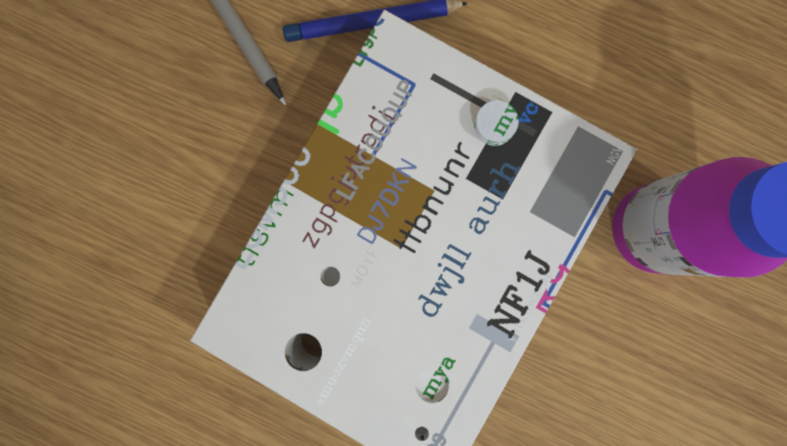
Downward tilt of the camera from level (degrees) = 86°
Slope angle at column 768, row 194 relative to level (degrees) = 0°
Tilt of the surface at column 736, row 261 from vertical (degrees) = 23°
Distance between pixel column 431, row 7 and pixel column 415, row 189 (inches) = 4 inches
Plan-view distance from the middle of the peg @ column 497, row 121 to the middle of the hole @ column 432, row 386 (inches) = 4 inches
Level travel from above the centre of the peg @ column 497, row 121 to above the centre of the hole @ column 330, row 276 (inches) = 4 inches
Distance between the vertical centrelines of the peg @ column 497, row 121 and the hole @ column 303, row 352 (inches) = 5 inches
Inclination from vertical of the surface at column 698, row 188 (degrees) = 23°
